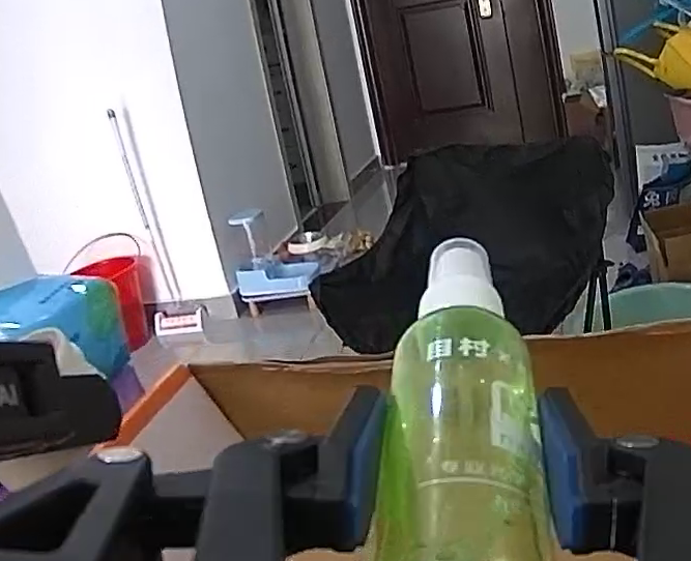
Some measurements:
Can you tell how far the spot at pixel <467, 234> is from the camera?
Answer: 1.55 m
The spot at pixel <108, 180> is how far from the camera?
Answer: 2.70 m
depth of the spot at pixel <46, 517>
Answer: 0.08 m
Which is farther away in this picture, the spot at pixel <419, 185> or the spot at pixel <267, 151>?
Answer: The spot at pixel <267, 151>
